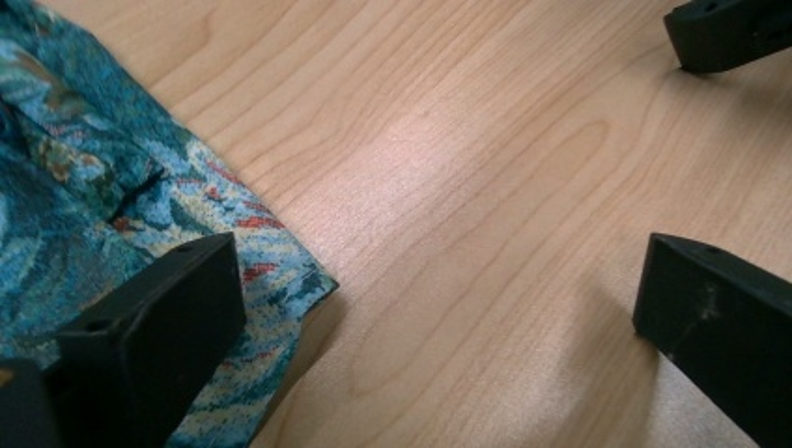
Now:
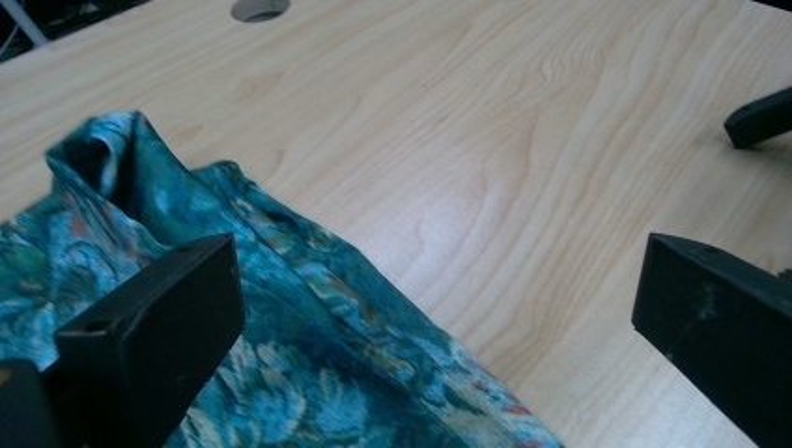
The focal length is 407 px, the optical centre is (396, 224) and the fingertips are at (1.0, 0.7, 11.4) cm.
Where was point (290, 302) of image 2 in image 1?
out of view
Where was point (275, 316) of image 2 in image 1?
out of view
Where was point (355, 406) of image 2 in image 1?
out of view
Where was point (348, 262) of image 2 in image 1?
[66, 45]
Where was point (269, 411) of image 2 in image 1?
out of view
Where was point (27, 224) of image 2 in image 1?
out of view
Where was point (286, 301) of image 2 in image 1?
out of view
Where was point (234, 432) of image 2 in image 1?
out of view
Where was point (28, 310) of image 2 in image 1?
out of view
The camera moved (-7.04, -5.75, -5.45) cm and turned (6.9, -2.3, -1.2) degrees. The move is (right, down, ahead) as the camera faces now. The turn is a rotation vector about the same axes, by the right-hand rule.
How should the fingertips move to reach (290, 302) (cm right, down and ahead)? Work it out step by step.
Match in image 1: out of view, so can't triangulate
Depth by eye ≈ 15.4 cm
Right of the camera = (x - centre x) × depth / focal length = (290 - 396) × 15.4 / 407 = -4.0 cm
Down from the camera = (y - centre y) × depth / focal length = (302 - 224) × 15.4 / 407 = 3.0 cm
From the fingertips = (right, down, depth) - fingertips = (-4.0, 3.0, 15.4) - (1.0, 0.7, 11.4) = (-5.0, 2.3, 4.0) cm
If I closed now, would that point be between the fingertips? no
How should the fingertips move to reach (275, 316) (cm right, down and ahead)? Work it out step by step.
Match in image 1: out of view, so can't triangulate
Depth by eye ≈ 15.4 cm
Right of the camera = (x - centre x) × depth / focal length = (275 - 396) × 15.4 / 407 = -4.6 cm
Down from the camera = (y - centre y) × depth / focal length = (316 - 224) × 15.4 / 407 = 3.5 cm
From the fingertips = (right, down, depth) - fingertips = (-4.6, 3.5, 15.4) - (1.0, 0.7, 11.4) = (-5.6, 2.8, 4.0) cm
If I closed now, would that point be between the fingertips? no
